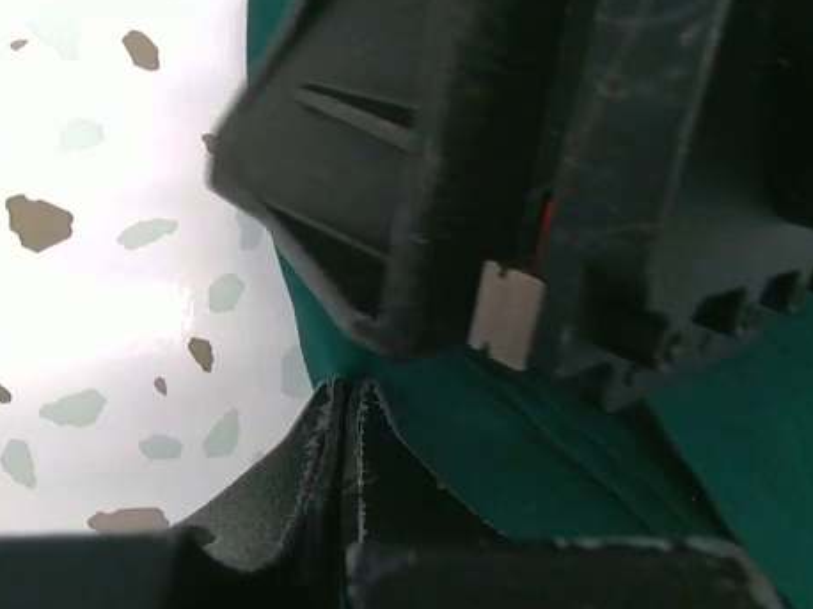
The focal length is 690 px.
gripper pushed 30 mm where it points... still short of the green cloth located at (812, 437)? no
Work out how far left or right the green cloth is from the claw. Use millimetres. 128 mm right
